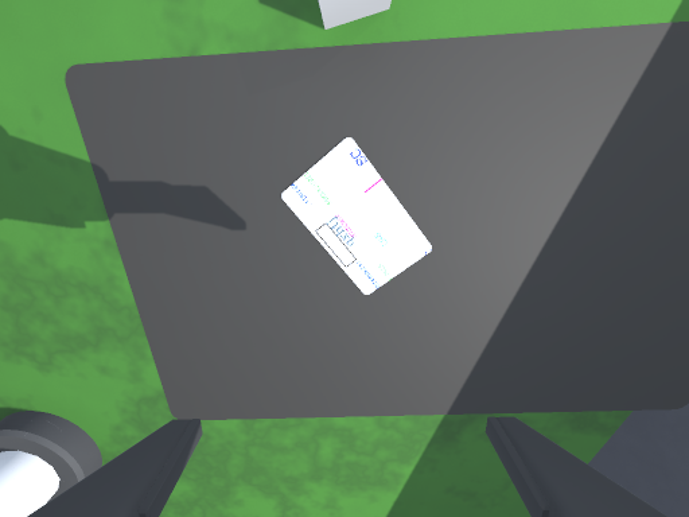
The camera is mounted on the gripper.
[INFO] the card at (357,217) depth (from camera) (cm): 18.6
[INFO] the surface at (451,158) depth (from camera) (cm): 17.4
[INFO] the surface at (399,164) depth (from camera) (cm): 17.5
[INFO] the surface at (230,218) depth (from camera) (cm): 18.8
